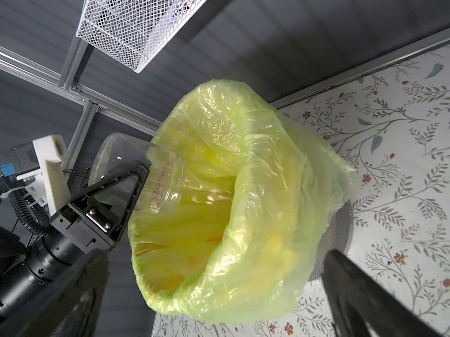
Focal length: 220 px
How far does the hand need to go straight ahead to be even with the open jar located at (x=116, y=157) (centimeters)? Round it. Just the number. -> 15
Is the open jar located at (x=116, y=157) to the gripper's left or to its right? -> left
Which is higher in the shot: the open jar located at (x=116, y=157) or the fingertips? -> the open jar located at (x=116, y=157)
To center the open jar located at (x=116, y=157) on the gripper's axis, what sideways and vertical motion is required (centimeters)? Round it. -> left 12; down 4
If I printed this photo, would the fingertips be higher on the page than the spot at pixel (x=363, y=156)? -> no
